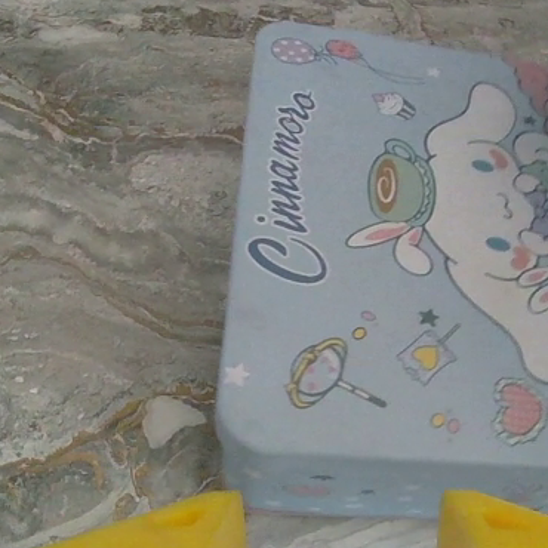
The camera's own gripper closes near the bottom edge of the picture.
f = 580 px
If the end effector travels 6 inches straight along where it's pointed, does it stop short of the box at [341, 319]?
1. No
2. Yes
1. No
